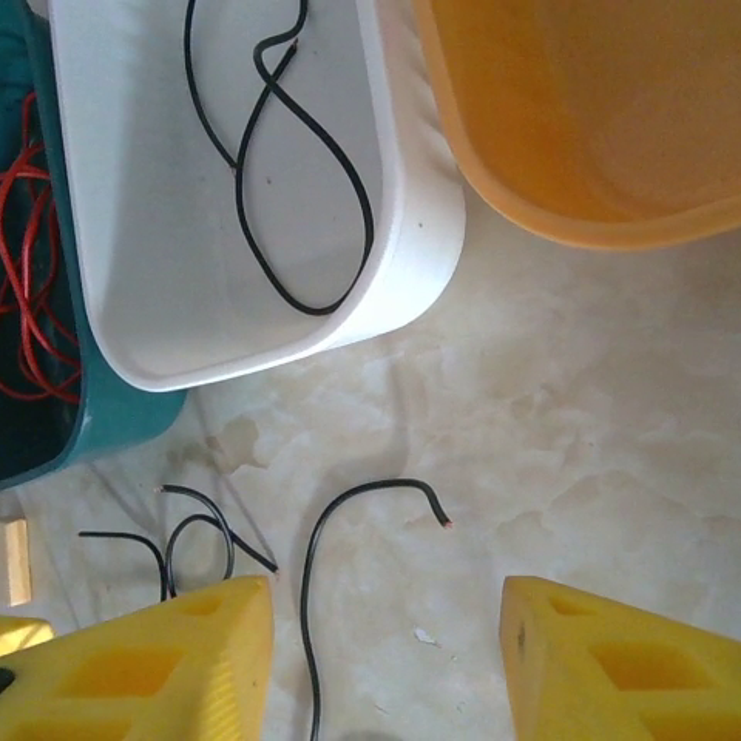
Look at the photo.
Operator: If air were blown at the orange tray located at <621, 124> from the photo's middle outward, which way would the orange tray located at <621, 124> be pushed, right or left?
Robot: Right
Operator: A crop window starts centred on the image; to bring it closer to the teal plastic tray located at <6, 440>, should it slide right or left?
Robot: Left
